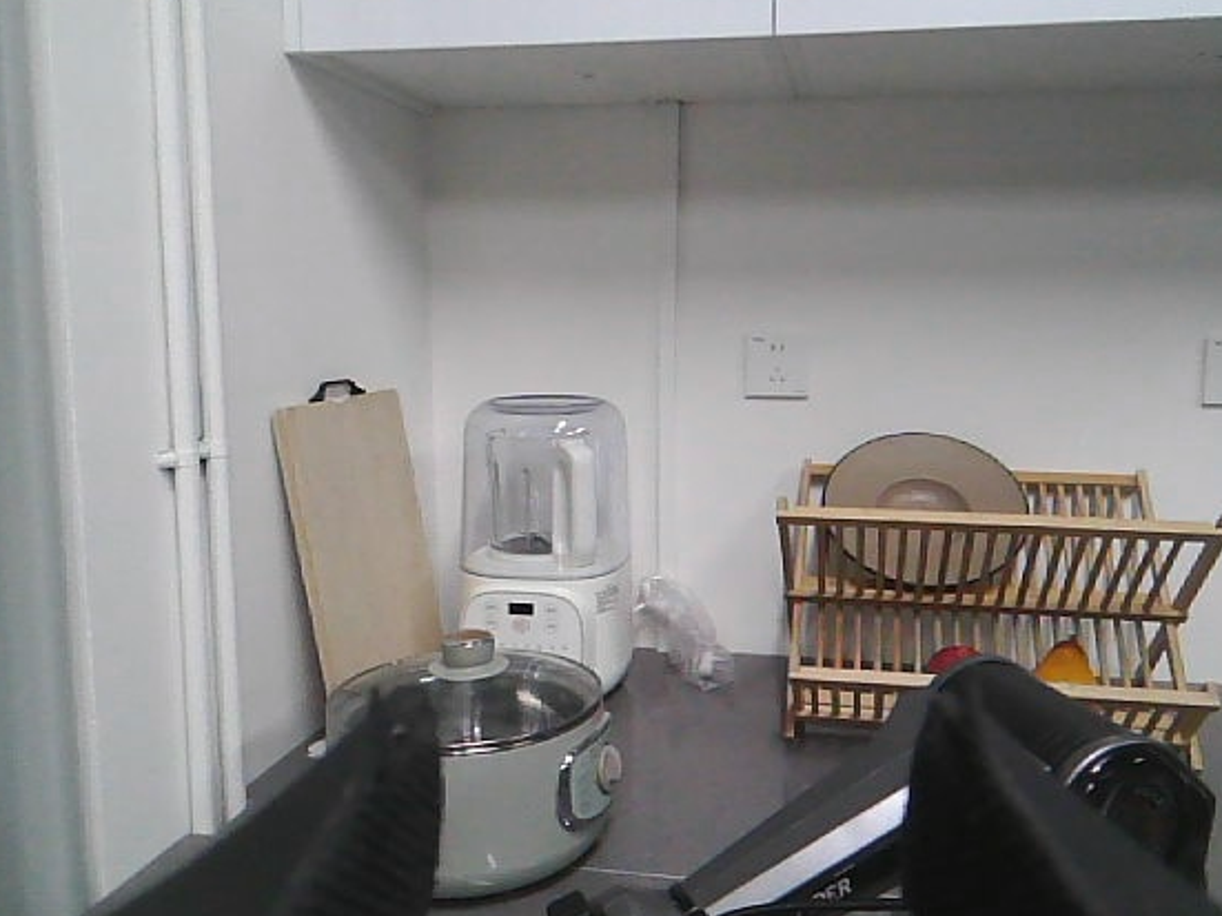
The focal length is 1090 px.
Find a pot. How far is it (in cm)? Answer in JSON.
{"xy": [493, 768], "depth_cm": 86.5}
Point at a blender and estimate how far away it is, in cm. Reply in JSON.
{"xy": [544, 511], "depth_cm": 131.9}
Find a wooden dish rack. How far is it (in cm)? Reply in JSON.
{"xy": [1003, 599], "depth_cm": 122.3}
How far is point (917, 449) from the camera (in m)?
1.37
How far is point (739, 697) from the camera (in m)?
1.30
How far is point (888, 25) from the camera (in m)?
1.06
